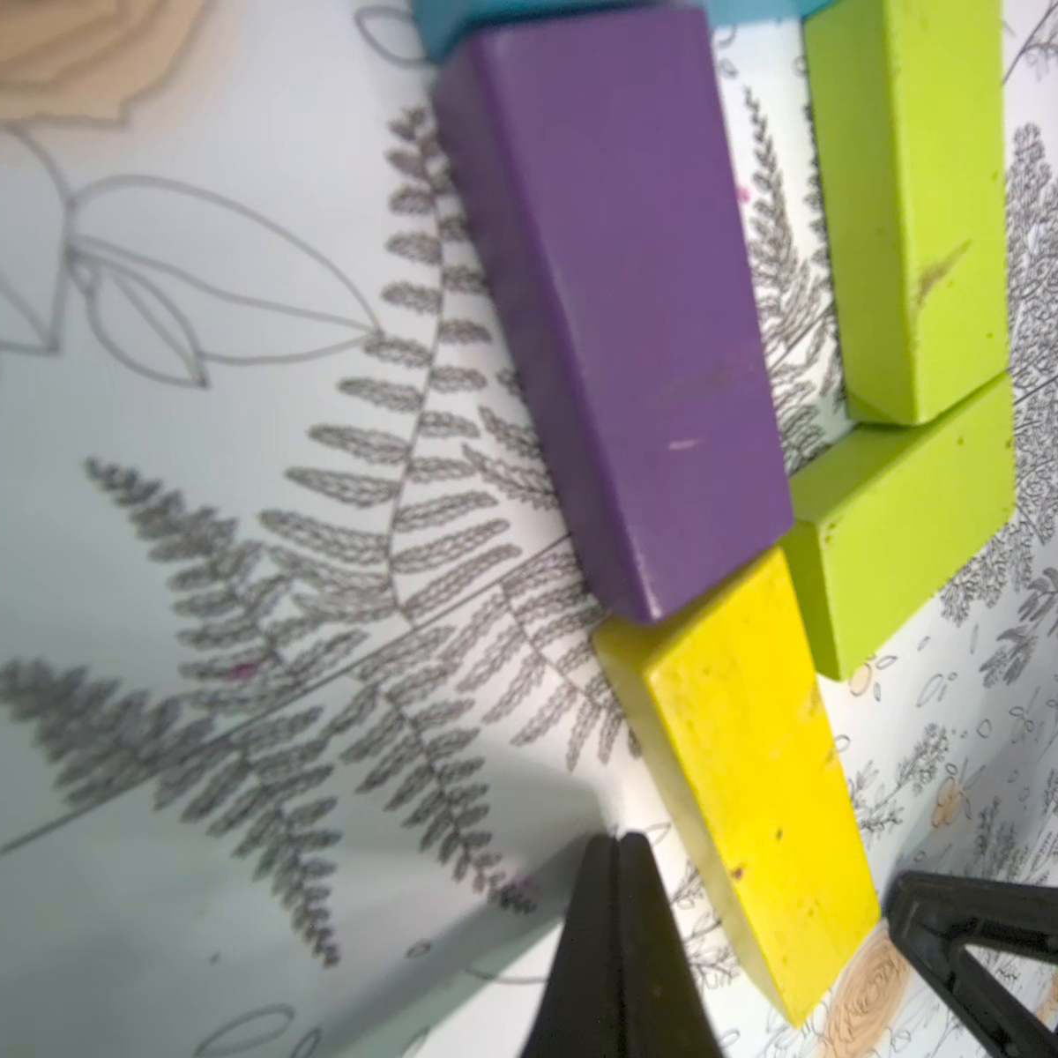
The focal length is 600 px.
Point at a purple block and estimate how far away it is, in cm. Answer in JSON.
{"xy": [578, 112], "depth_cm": 5.8}
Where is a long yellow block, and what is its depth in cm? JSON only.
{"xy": [714, 677], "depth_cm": 8.3}
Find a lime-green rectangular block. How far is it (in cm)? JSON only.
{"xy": [908, 100], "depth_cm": 8.5}
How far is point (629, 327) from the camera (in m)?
0.07
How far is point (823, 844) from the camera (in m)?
0.10
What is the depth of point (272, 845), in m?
0.07
